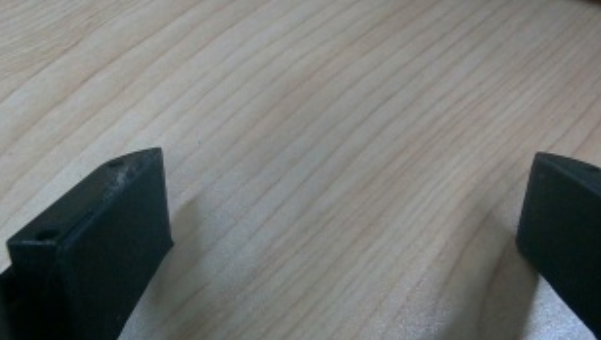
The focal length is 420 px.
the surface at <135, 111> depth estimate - 11.6 cm.
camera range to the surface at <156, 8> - 13.2 cm.
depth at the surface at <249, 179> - 10.7 cm.
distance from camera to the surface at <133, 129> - 11.4 cm.
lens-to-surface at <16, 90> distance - 11.9 cm.
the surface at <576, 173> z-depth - 7.5 cm.
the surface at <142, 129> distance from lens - 11.3 cm.
